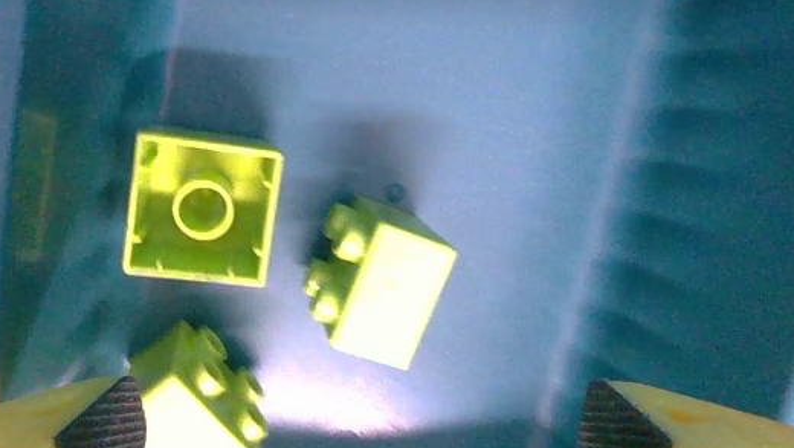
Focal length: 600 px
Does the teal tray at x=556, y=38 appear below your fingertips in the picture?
No.
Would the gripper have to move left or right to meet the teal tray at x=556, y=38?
Right, that's it.
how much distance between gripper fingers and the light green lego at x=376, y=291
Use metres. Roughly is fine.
Something like 0.05 m.
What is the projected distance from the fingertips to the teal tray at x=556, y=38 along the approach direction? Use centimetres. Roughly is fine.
Something like 10 cm.
